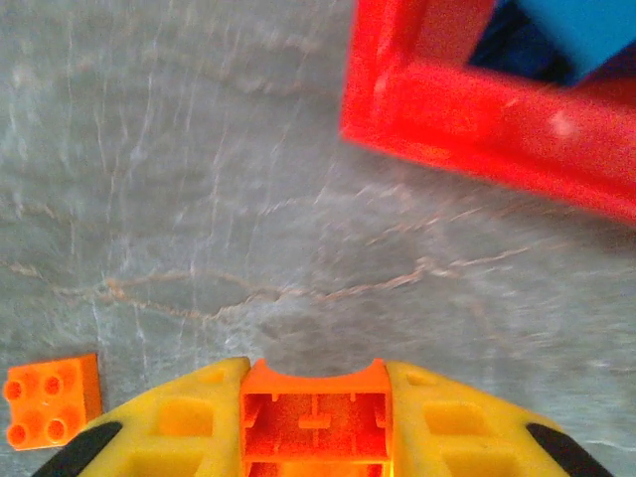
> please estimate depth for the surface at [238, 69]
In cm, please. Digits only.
15.8
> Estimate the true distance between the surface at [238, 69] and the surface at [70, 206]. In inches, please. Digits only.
3.6
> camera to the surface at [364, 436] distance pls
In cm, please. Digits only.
7.8
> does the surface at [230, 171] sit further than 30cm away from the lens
no
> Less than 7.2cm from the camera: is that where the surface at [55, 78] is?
no
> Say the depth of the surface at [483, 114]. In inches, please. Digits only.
4.1
